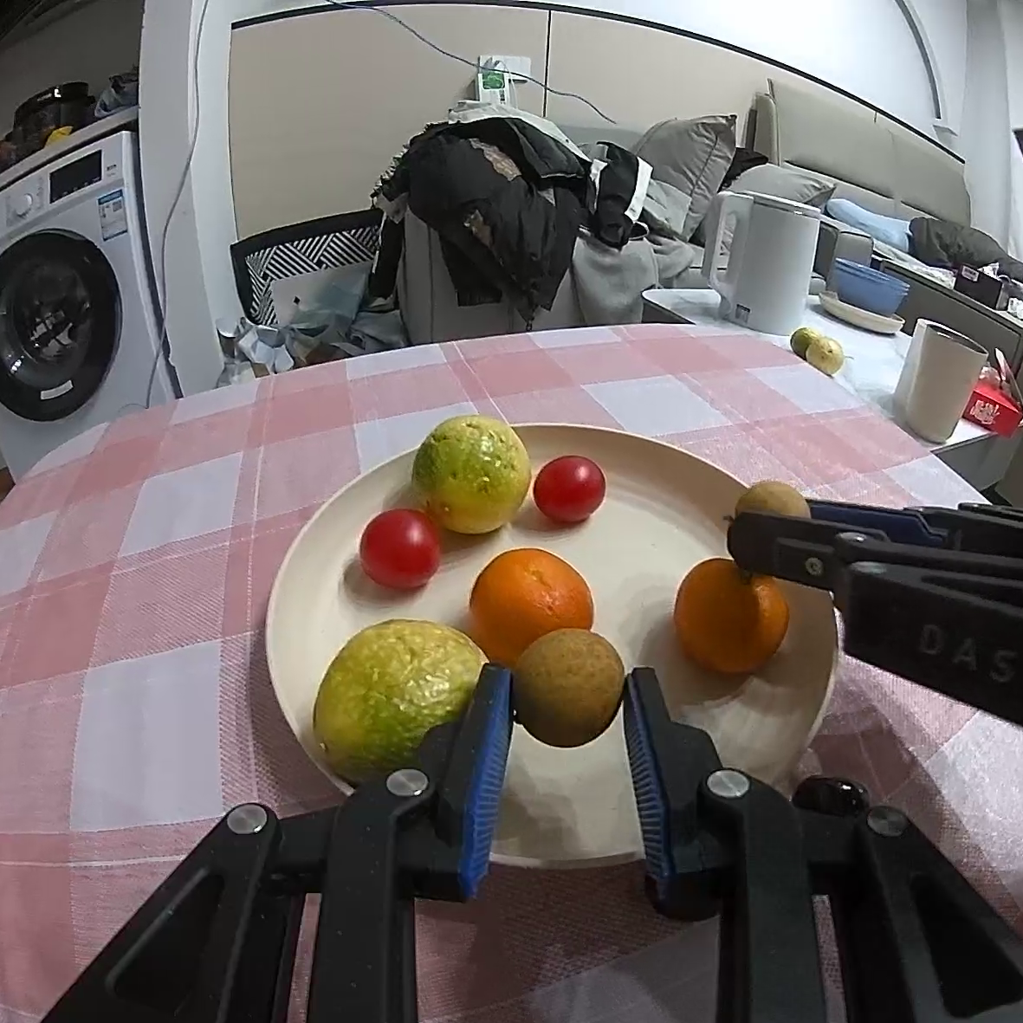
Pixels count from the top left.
Input: narrower than 0.7 inches, the red tomato at pixel <570, 486>?
1: No
2: Yes
Output: 1: No
Input: distance from camera to the red tomato at pixel <570, 486>?
1: 10 inches
2: 17 inches
Output: 1: 10 inches
